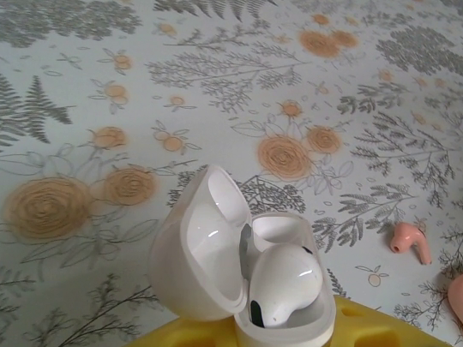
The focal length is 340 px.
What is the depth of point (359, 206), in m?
0.237
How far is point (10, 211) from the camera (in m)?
0.169
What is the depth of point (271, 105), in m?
0.272
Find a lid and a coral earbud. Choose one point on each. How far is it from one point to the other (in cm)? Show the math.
Lid: at (196, 271), depth ≈ 5.7 cm
Coral earbud: at (407, 235), depth ≈ 21.7 cm
Gap across the image ≈ 10.0 cm
Depth gap = 21.7 − 5.7 = 16.0 cm
Total distance = √(gap across the image² + depth gap²) = √(10.0² + 16.0²) = 18.9 cm
